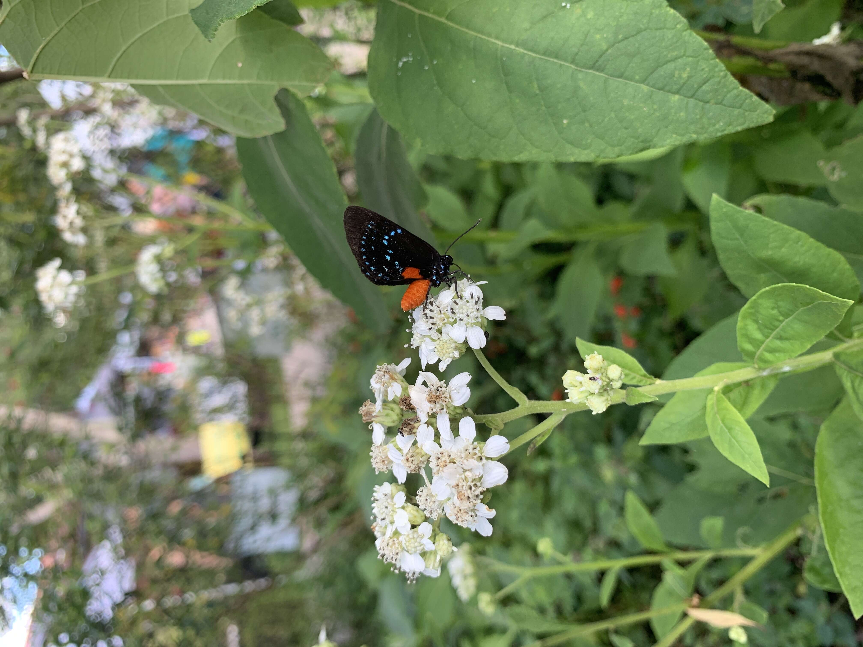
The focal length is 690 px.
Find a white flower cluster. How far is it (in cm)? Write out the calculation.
Pixel: (434, 454)
Endpoints: (408, 359), (434, 575)
Span in pixels = √((434 - 408)² + (575 - 359)²) = 218 px
Actual span ≈ 4.6 cm
Depth = focal length × actual span / span in pixels = 690 × 4.6 / 218 = 14.6 cm
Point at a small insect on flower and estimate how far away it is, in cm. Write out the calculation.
Pixel: (396, 255)
Endpoints: (344, 219), (438, 285)
Span in pixels = √((438 - 344)² + (285 - 219)²) = 115 px
Actual span ≈ 2.4 cm
Depth = focal length × actual span / span in pixels = 690 × 2.4 / 115 = 14.4 cm
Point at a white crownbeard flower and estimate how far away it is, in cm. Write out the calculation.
Pixel: (58, 288)
Endpoints: (54, 259), (61, 324)
Span in pixels = √((61 - 54)² + (324 - 259)²) = 65 px
Actual span ≈ 3.0 cm
Depth = focal length × actual span / span in pixels = 690 × 3.0 / 65 = 31.8 cm
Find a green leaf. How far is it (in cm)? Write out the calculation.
Pixel: (309, 206)
Endpoints: (276, 97), (378, 330)
Span in pixels = √((378 - 276)² + (330 - 97)²) = 254 px
Actual span ≈ 6.3 cm
Depth = focal length × actual span / span in pixels = 690 × 6.3 / 254 = 17.1 cm
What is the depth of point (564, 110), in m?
0.134
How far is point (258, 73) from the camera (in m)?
0.149
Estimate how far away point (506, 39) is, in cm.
13.6
